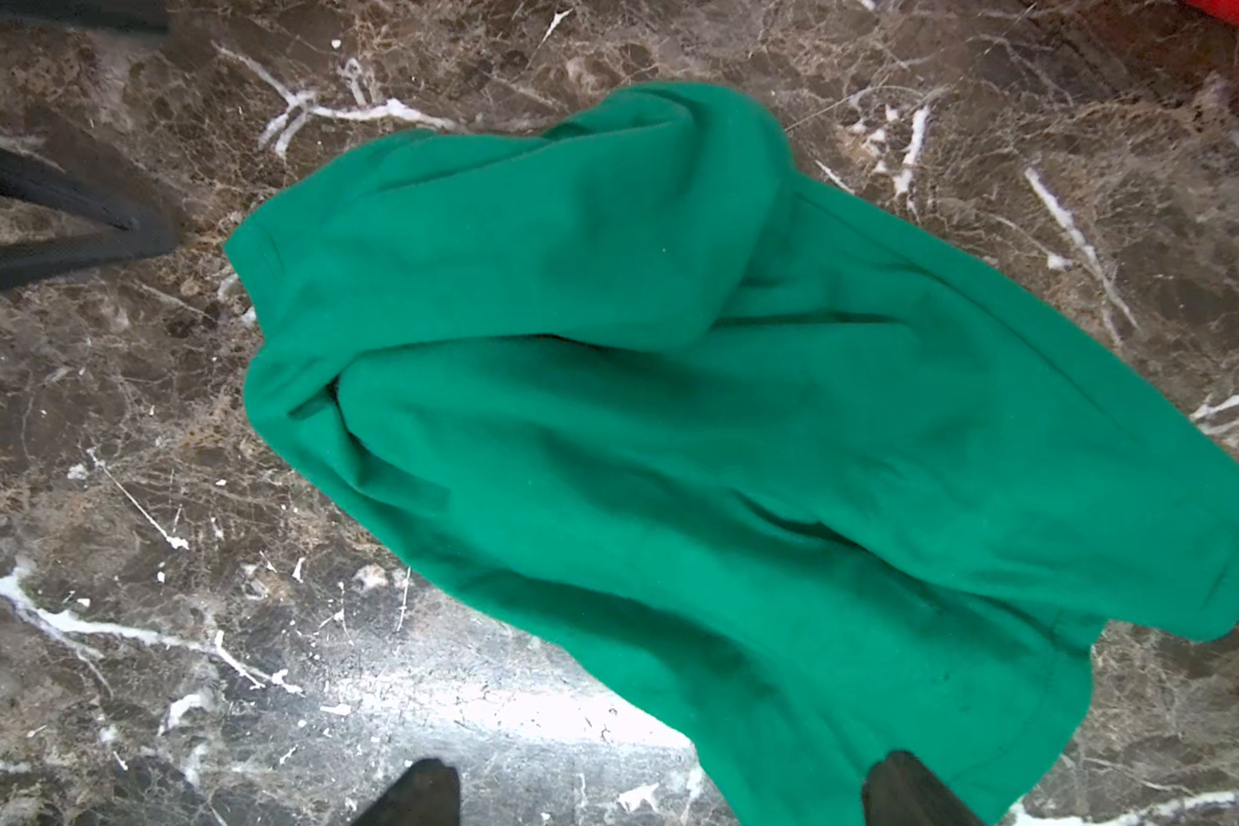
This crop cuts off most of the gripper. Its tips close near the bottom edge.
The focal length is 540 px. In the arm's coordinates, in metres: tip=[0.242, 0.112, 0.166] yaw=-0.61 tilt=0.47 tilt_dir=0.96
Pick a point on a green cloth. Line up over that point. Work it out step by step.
Green cloth: at (997, 504)
Spot straight below the gripper: (664, 602)
Error right in the picture ≈ 0.143 m
Error up in the picture ≈ 0.043 m
Picture right, in the arm's axes = (cos(yaw), sin(yaw)) = (cos(-0.61), sin(-0.61)) = (0.820, -0.573)
Picture up, in the arm's axes = (-sin(yaw), cos(yaw)) = (0.573, 0.820)
Move = error right × picture right + error up × picture up = 0.143 × (0.820, -0.573) + 0.043 × (0.573, 0.820) = (0.142, -0.047) m
Target = tip + move = (0.242, 0.112) + (0.142, -0.047) = (0.384, 0.065) m
Length of the move = √(0.142² + (-0.047)²) = 0.150 m
Lined up already (within 0.02 m)? 0.150 ≥ 0.02, so no
